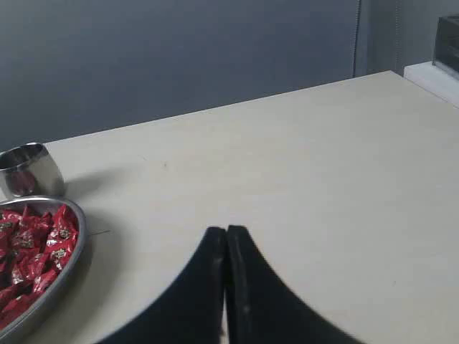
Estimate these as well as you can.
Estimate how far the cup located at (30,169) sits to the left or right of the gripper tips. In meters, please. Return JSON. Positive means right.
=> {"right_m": -0.251}
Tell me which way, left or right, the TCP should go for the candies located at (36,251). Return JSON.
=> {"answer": "left"}
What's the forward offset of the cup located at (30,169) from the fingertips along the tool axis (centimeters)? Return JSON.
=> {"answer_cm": 32.6}
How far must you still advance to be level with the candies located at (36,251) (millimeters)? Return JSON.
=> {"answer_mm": 244}
